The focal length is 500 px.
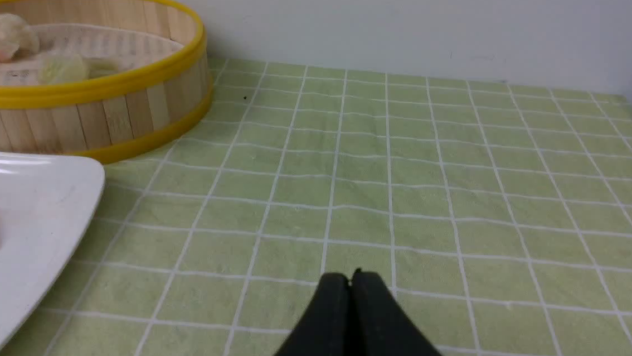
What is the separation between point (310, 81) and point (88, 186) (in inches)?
11.30

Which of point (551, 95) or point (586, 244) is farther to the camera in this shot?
point (551, 95)

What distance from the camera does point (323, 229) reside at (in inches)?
14.12

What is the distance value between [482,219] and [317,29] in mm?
310

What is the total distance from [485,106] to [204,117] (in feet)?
0.968

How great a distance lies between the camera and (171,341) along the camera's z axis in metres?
0.278

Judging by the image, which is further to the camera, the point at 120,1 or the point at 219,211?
the point at 120,1

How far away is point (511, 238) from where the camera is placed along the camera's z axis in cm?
36.4

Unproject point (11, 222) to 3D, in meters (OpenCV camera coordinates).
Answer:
(-0.199, 0.029, 0.336)

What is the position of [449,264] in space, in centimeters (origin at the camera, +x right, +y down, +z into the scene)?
(8.9, 5.8, 33.8)

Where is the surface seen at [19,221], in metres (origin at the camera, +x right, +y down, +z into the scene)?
(-0.196, 0.028, 0.338)

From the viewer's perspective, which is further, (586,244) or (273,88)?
(273,88)

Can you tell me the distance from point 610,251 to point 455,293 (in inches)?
5.20

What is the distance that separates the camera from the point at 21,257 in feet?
1.031

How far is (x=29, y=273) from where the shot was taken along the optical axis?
0.305 m

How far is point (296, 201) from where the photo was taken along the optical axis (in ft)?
1.256

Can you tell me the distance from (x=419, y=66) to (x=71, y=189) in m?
0.404

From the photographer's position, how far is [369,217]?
373 millimetres

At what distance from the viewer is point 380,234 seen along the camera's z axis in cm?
35.8

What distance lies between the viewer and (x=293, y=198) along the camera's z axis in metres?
0.385

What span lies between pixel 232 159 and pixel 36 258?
0.539 ft
